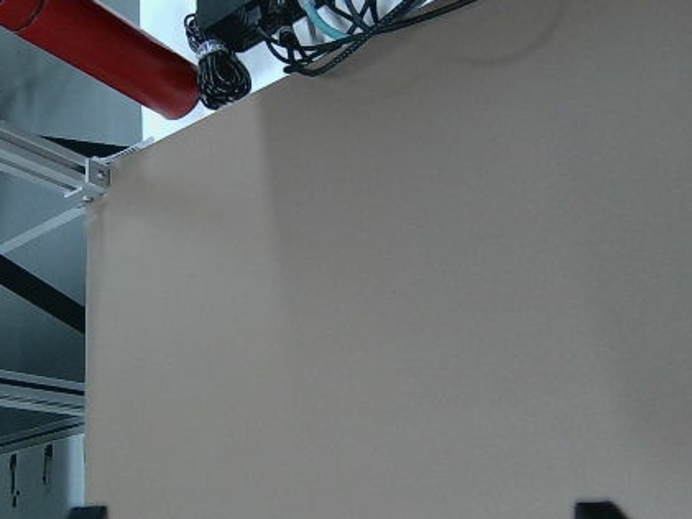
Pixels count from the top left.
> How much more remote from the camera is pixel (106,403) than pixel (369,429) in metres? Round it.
About 0.17 m
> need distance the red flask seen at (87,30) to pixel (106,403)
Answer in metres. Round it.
About 0.36 m
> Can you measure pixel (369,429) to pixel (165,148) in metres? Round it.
About 0.37 m
